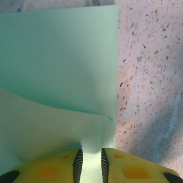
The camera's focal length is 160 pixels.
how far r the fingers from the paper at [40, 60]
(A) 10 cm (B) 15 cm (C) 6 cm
C
